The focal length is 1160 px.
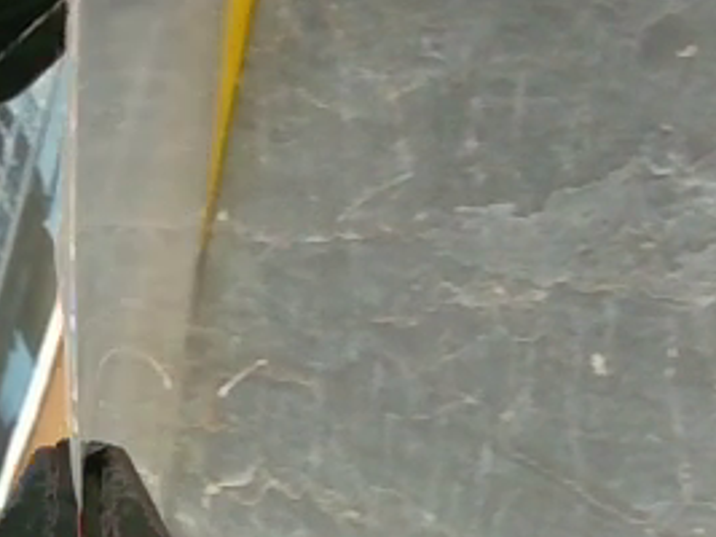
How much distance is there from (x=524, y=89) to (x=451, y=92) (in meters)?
0.026

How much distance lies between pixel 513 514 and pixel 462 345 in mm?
48

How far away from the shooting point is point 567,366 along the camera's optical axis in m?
0.309

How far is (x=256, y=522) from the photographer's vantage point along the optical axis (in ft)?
1.368

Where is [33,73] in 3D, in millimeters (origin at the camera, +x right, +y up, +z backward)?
(-113, 68, -395)

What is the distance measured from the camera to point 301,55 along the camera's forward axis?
38.6 cm

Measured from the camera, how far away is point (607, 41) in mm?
297

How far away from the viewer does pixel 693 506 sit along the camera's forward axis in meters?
0.283

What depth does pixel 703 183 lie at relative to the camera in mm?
279

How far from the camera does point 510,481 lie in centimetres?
32.5

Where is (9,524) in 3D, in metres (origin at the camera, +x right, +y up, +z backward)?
(-0.033, -0.025, -0.107)

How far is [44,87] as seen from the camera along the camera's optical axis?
0.532m

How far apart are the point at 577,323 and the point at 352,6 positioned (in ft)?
0.405

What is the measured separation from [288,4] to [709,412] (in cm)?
19.0

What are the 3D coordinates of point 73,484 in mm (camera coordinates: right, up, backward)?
(-30, -23, -120)

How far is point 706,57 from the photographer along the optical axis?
10.91 inches

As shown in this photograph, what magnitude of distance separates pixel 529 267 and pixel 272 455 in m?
0.133
